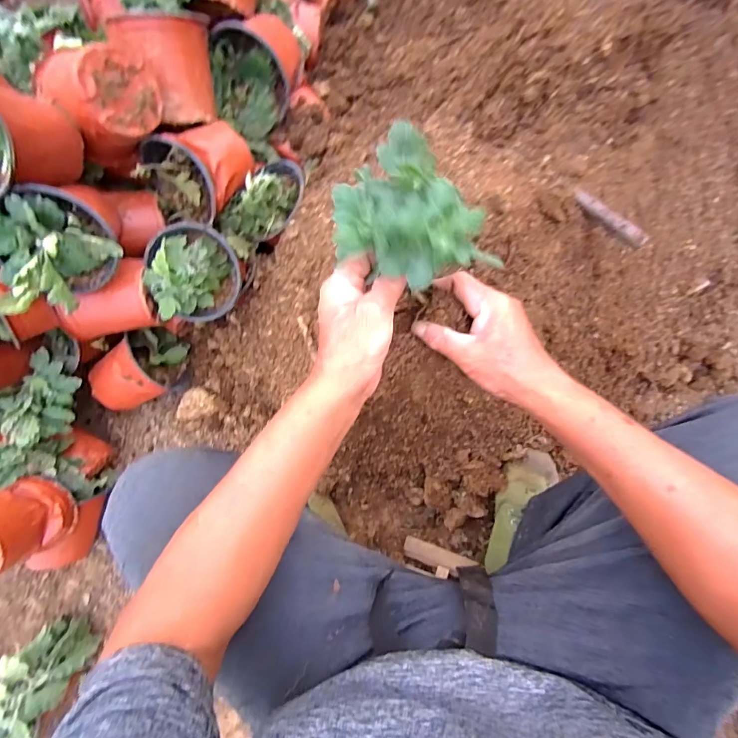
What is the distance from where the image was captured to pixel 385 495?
67.4 cm

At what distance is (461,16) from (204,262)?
1.611 ft

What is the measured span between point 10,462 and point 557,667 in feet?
2.25

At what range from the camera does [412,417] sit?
1.926 feet

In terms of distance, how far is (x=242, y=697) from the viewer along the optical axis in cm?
34.3

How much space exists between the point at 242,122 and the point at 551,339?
0.57 meters

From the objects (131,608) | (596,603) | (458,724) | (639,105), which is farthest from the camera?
(639,105)

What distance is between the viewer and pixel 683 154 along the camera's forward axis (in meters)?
0.54

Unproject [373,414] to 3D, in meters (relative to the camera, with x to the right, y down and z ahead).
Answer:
(0.006, 0.068, 0.585)

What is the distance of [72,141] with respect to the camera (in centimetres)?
47.3

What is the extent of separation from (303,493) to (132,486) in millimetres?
150

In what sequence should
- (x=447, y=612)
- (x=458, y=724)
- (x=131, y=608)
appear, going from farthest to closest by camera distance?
1. (x=447, y=612)
2. (x=131, y=608)
3. (x=458, y=724)

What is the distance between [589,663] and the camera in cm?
31.9

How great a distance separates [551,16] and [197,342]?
67.1 centimetres

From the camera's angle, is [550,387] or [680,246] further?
[680,246]

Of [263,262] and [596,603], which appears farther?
[263,262]

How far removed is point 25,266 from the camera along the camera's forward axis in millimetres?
443

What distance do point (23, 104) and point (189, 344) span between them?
1.232ft

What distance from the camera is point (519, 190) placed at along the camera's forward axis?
45.9cm

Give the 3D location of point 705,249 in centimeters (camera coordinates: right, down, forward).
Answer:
(52.2, -18.6, 61.2)

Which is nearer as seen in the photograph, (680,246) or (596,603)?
(596,603)

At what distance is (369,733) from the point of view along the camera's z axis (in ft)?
0.79

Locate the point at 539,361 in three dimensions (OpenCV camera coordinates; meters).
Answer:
(0.137, -0.006, 0.316)
